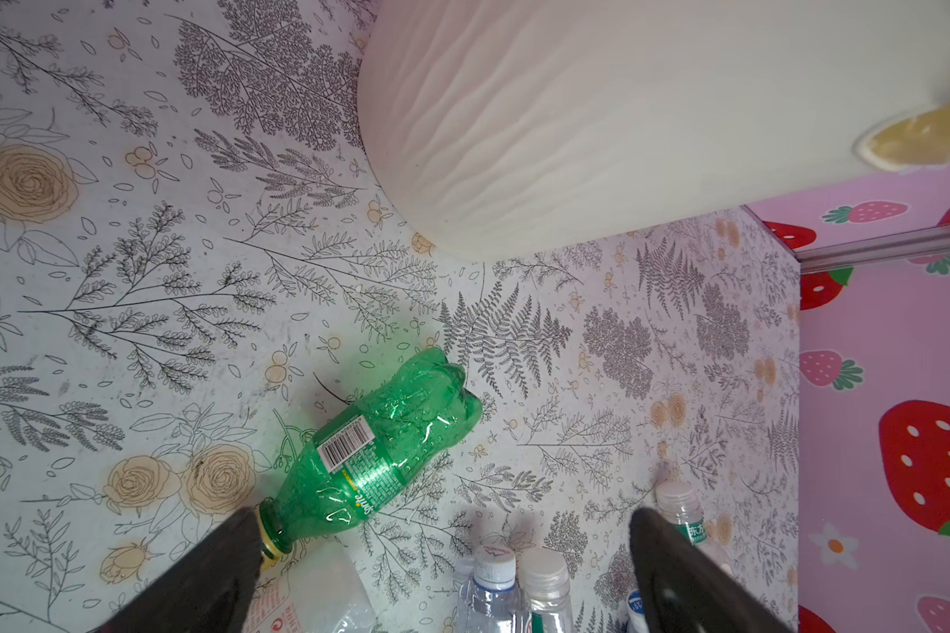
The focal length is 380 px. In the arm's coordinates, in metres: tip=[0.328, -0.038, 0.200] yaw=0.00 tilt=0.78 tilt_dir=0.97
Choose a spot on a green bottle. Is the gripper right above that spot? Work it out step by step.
Green bottle: pixel (364, 455)
Going straight down, the gripper lands at: (316, 440)
Gap right in the image ≈ 0.023 m
Gap up in the image ≈ -0.007 m
Image right, in the arm's axes = (cos(yaw), sin(yaw)) = (cos(0.00), sin(0.00)) = (1.000, 0.000)
Image up, in the arm's axes = (-sin(yaw), cos(yaw)) = (0.000, 1.000)
Move = gap right · image right + gap up · image up = 0.023 · (1.000, 0.000) + (-0.007) · (0.000, 1.000) = (0.023, -0.007) m
Goal = tip + move = (0.328, -0.038) + (0.023, -0.007) = (0.351, -0.045) m
Distance to move = √(0.023² + (-0.007)²) = 0.024 m
Lined up (within 0.02 m)? 0.024 ≥ 0.02, so no
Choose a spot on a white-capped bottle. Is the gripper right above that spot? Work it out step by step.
White-capped bottle: pixel (541, 571)
Going straight down, the gripper lands at: (316, 440)
Gap right in the image ≈ 0.182 m
Gap up in the image ≈ -0.111 m
Image right, in the arm's axes = (cos(yaw), sin(yaw)) = (cos(0.00), sin(0.00)) = (1.000, 0.000)
Image up, in the arm's axes = (-sin(yaw), cos(yaw)) = (0.000, 1.000)
Move = gap right · image right + gap up · image up = 0.182 · (1.000, 0.000) + (-0.111) · (0.000, 1.000) = (0.182, -0.111) m
Goal = tip + move = (0.328, -0.038) + (0.182, -0.111) = (0.510, -0.149) m
Distance to move = √(0.182² + (-0.111)²) = 0.213 m
Lined up (within 0.02 m)? 0.213 ≥ 0.02, so no
